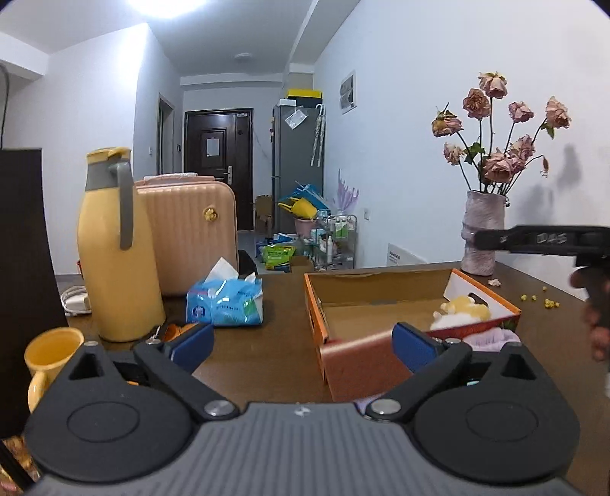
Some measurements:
Measure the straight-line distance from the pink suitcase located at (190,236) to the yellow thermos jug located at (114,248). Report lengths in meters.
0.185 meters
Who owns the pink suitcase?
Can't tell from the photo
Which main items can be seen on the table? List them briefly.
Thermos jug, mug, suitcase, tissue pack, open box, vase of flowers
What's the distance to the yellow thermos jug located at (114,248) from the camera position (meters)?
0.356 meters
What is the distance between the camera and the yellow plush toy located at (466,305) (meters)?
0.421 meters
Find how much deeper the point at (485,263) is than the blue tissue pack located at (225,301) in this image. Report lengths in meters.
0.241 meters
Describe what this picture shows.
A black gripper faces a brown table holding various household items, in a white-walled room with a dark door at the back.
